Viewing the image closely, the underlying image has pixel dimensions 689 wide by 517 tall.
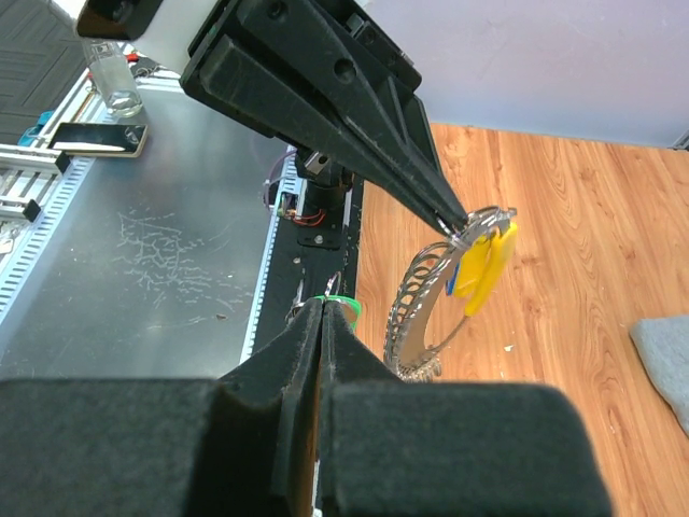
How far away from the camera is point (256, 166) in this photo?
0.767m

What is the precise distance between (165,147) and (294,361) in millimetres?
791

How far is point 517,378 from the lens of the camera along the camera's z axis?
1.889 ft

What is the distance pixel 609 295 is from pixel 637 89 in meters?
0.459

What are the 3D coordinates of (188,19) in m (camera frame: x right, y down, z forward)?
(-0.060, -0.094, 0.165)

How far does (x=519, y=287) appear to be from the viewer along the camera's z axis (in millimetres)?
659

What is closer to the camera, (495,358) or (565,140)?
(495,358)

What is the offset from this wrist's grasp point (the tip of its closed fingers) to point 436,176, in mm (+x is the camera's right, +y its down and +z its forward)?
(49, -55, 36)

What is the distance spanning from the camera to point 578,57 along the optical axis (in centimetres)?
78.6

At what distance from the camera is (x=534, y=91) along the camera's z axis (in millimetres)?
848

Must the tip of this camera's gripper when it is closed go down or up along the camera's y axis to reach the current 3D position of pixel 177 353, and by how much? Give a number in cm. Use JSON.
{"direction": "down", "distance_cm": 11.3}

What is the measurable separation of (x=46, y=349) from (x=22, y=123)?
6.283 ft

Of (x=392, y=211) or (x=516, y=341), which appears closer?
(x=516, y=341)

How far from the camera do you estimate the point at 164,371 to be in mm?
551

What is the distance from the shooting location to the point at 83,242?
2.139 ft

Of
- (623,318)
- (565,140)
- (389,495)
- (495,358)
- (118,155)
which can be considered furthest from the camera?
(565,140)

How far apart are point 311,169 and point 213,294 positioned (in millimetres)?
232

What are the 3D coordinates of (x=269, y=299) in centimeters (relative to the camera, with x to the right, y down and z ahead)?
(-10.5, 6.5, 61.6)

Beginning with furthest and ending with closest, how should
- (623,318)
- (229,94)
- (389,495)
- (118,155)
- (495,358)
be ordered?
1. (118,155)
2. (623,318)
3. (495,358)
4. (229,94)
5. (389,495)

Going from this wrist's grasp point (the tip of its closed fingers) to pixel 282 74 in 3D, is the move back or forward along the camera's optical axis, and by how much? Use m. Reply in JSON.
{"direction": "forward", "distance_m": 0.020}

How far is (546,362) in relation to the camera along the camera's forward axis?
1.940ft

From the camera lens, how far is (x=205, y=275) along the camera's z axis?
63.3 centimetres

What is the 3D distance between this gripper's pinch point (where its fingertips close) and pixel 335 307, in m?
0.015

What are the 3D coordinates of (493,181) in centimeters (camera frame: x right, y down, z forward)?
(28.6, -13.9, 78.3)

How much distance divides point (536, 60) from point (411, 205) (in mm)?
790

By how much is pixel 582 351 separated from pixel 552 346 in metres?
0.044

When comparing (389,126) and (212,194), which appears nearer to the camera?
(389,126)
